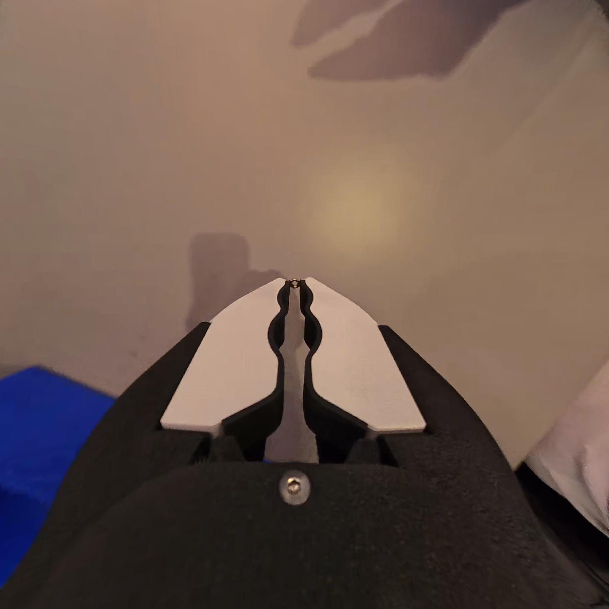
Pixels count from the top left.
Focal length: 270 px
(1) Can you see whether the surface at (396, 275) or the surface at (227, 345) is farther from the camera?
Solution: The surface at (396, 275) is deeper.
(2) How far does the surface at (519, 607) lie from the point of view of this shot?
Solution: Depth: 3.9 cm.
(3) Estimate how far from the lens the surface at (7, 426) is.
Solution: I'd estimate 18.4 cm.
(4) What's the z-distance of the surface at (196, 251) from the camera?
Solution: I'd estimate 22.7 cm.
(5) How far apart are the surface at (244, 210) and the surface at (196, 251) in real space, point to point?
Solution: My estimate is 5.4 cm.
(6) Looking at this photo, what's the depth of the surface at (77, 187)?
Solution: It's about 21.0 cm away.
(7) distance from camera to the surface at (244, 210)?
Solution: I'd say 22.0 cm.
